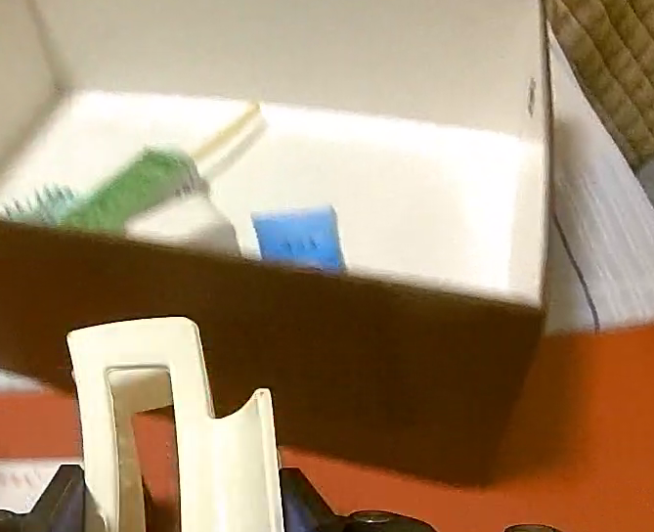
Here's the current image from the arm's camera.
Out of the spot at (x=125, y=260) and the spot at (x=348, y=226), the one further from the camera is the spot at (x=348, y=226).
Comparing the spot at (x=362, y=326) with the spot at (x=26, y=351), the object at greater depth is the spot at (x=26, y=351).
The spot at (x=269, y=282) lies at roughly 234 millimeters from the camera.
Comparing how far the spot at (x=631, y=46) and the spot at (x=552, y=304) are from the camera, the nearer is the spot at (x=552, y=304).
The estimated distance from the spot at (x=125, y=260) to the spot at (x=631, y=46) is 628 millimeters.
